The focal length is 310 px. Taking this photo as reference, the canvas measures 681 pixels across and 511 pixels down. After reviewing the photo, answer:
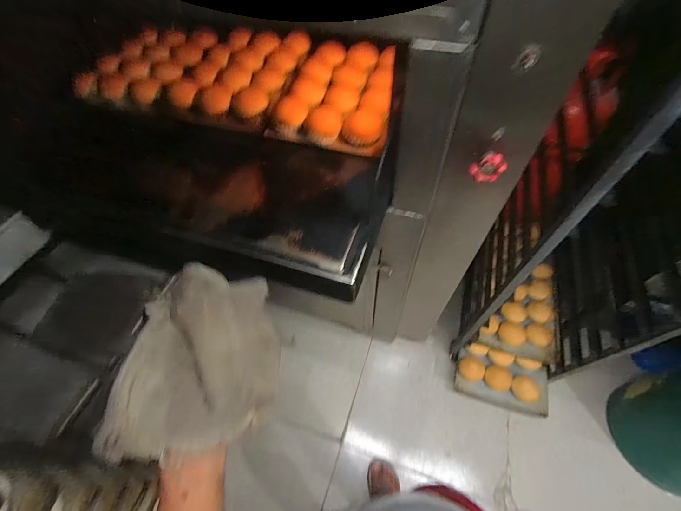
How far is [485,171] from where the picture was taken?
507mm

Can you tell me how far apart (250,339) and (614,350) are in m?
1.066

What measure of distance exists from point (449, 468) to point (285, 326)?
824 mm

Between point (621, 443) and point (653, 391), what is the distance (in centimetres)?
25.9

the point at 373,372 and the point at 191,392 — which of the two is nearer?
the point at 191,392

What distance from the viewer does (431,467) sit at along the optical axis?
113.0cm

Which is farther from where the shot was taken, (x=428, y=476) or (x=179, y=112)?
(x=428, y=476)

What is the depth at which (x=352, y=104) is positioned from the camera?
0.848 meters

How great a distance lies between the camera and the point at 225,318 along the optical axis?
32.3 centimetres

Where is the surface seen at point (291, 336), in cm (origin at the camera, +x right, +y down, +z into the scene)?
(-21.7, 36.2, 138.3)

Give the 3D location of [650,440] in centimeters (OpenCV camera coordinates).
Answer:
(108.6, 64.8, 108.5)

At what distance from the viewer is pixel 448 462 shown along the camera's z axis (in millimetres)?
1133

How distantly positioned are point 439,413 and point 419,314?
38.2 cm

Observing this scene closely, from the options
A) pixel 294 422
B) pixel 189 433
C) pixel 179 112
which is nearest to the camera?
pixel 189 433

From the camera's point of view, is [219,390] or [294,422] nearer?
[219,390]

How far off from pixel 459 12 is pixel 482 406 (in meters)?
1.245

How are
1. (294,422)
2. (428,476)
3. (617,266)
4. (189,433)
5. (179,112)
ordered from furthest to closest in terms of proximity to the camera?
(294,422) → (428,476) → (617,266) → (179,112) → (189,433)

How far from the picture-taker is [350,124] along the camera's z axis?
773 millimetres

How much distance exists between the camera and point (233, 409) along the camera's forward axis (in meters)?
0.321

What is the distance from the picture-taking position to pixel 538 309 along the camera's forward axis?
121.5 cm

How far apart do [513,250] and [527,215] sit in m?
0.112

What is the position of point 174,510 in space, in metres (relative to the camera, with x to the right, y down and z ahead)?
(-0.155, 0.239, 0.289)

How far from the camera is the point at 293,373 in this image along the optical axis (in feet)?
4.342
